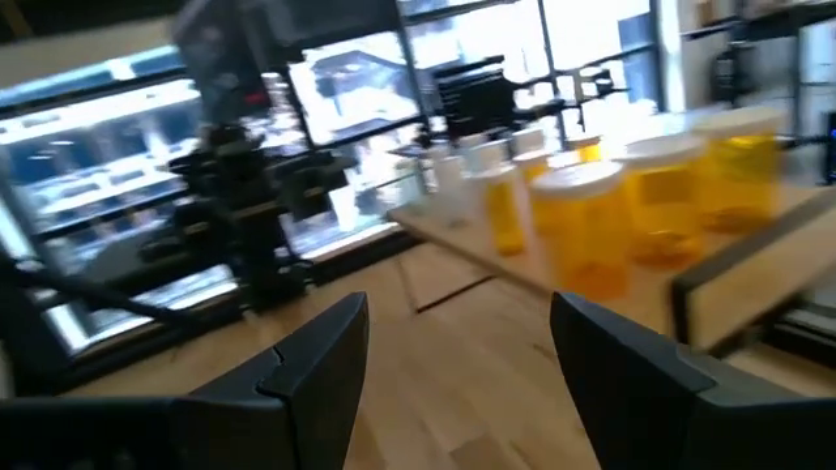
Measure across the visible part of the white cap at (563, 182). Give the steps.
True span ~ 4.3 cm
Opposite edges: (532, 187), (622, 174)
Span in the image = sqrt((622 - 532)**2 + (187 - 174)**2) = 91 px
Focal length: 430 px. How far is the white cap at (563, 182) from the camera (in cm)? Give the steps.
Depth = focal length * true span / span in the image = 430 * 4.3 / 91 = 20.3 cm
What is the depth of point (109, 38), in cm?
285.6
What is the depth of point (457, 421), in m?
0.36
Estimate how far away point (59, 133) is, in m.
2.95
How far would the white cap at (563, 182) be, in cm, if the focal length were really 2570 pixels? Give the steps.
Depth = focal length * true span / span in the image = 2570 * 4.3 / 91 = 121.4 cm
